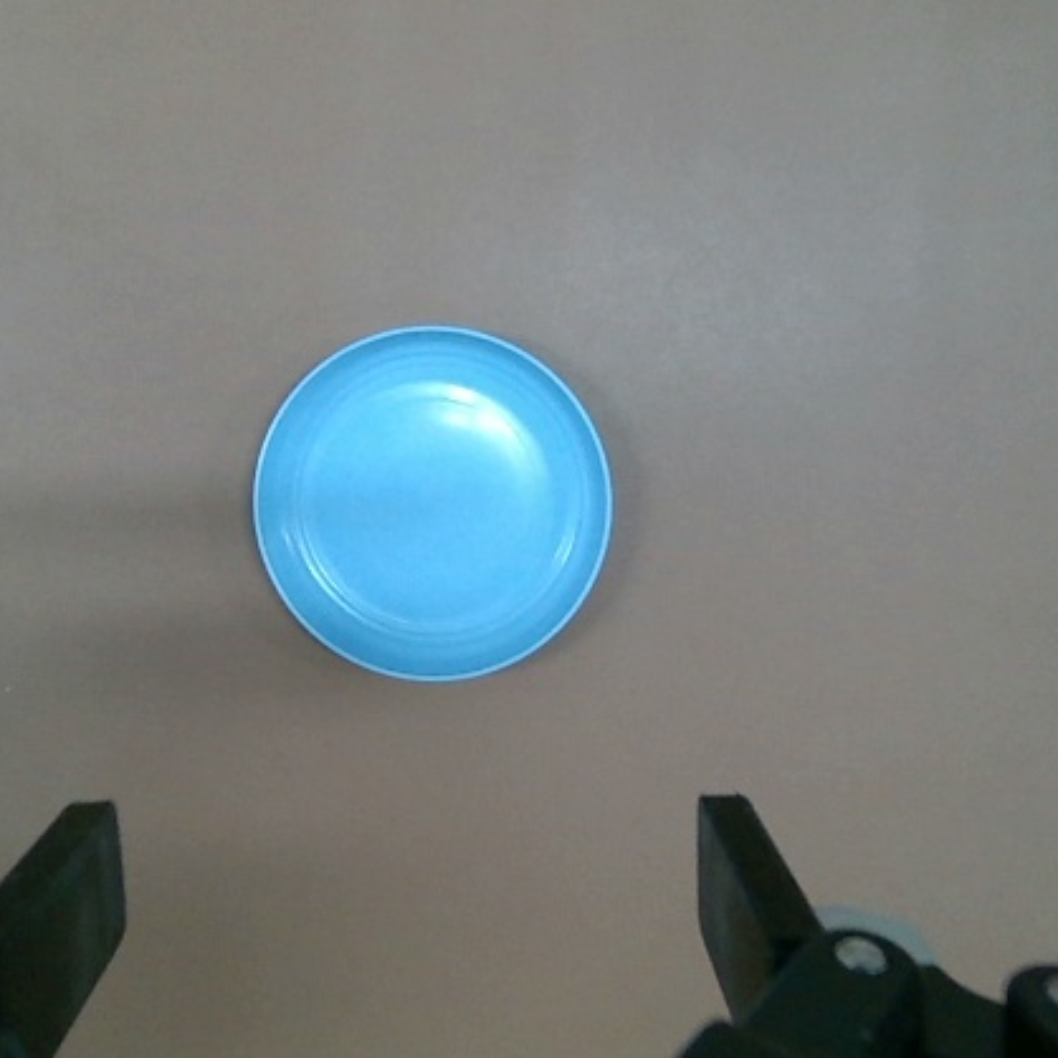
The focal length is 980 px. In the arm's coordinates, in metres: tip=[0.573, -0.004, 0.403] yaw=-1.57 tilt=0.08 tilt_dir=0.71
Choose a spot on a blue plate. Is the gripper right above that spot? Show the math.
Blue plate: pixel (434, 502)
Spot straight below the gripper: (486, 520)
Error right in the picture ≈ -0.029 m
Error up in the picture ≈ 0.011 m
Picture right, in the arm's axes = (cos(yaw), sin(yaw)) = (cos(-1.57), sin(-1.57)) = (0.001, -1.000)
Picture up, in the arm's axes = (-sin(yaw), cos(yaw)) = (1.000, 0.001)
Move = error right × picture right + error up × picture up = -0.029 × (0.001, -1.000) + 0.011 × (1.000, 0.001) = (0.011, 0.029) m
New position = tip + move = (0.573, -0.004) + (0.011, 0.029) = (0.584, 0.025) m
Length of the move = √(0.011² + 0.029²) = 0.031 m
Lined up (within 0.02 m)? 0.031 ≥ 0.02, so no
